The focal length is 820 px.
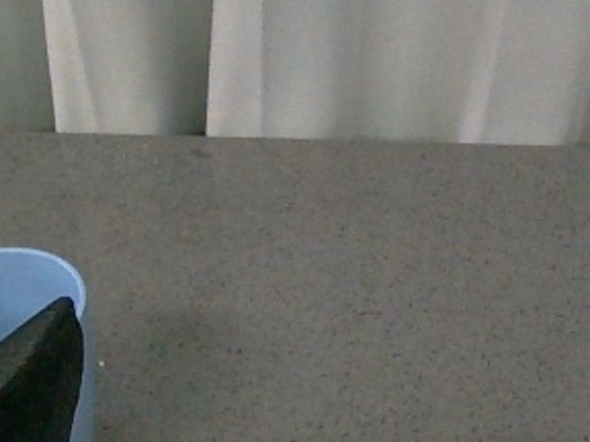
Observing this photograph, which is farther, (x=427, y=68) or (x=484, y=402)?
(x=427, y=68)

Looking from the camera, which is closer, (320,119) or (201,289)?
(201,289)

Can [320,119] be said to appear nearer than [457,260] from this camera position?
No

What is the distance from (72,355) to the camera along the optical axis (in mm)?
99

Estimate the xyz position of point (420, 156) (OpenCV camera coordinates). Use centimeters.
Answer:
(10.0, -5.2, 64.4)

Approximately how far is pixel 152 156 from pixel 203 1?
12.7 cm

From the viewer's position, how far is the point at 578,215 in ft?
1.884

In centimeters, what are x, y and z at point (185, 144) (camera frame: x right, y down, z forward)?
(-8.7, -6.2, 66.0)

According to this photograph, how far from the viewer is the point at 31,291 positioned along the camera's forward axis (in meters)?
0.381

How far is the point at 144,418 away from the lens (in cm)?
42.8

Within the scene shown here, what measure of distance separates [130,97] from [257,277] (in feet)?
0.682

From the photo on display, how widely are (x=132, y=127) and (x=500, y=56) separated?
296 millimetres

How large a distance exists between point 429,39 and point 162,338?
0.302 m

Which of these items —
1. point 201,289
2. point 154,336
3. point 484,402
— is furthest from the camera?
point 201,289

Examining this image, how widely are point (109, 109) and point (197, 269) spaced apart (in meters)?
0.190

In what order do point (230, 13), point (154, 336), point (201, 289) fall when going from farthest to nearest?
point (230, 13), point (201, 289), point (154, 336)

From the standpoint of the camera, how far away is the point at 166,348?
1.535 feet

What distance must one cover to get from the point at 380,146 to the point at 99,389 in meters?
0.311

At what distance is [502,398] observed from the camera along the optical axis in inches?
17.12

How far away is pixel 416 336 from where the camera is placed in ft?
1.558

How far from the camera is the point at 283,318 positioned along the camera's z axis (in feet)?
1.604

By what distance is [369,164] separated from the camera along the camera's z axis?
0.632m

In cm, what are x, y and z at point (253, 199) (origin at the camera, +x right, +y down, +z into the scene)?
(-3.0, -1.6, 59.4)
